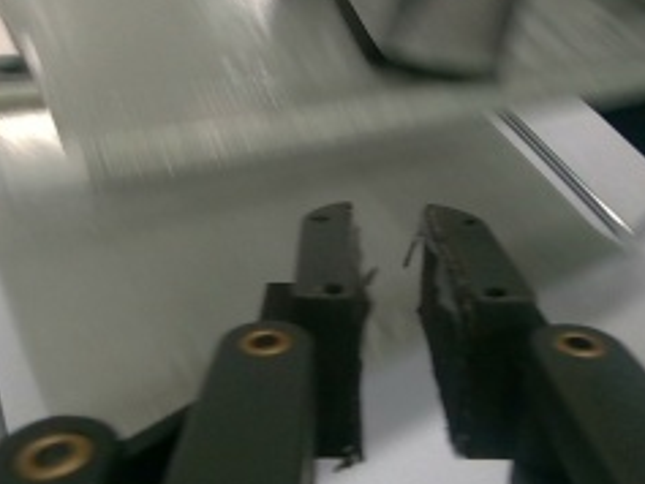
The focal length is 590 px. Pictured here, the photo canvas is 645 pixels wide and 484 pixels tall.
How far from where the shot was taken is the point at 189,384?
29.3 centimetres

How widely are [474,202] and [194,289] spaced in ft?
0.777

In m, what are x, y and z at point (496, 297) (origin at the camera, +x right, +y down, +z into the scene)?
(0.024, 0.008, 0.082)

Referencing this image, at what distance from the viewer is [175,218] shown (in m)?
0.359

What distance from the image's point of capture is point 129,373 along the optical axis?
288 mm

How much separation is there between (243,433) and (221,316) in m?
0.269

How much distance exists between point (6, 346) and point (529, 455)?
27.0cm

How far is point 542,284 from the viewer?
0.423 m

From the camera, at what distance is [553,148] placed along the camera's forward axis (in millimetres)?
553

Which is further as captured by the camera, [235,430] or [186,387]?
[186,387]

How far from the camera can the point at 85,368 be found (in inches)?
11.17

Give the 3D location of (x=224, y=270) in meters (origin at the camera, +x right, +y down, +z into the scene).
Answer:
(-0.056, 0.017, 0.346)

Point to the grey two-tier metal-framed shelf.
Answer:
(346, 88)

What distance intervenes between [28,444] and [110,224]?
11.68 inches

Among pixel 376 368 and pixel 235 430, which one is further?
pixel 376 368

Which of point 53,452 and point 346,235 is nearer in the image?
point 53,452

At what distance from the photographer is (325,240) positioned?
0.330 ft

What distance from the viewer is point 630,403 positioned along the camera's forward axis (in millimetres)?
62
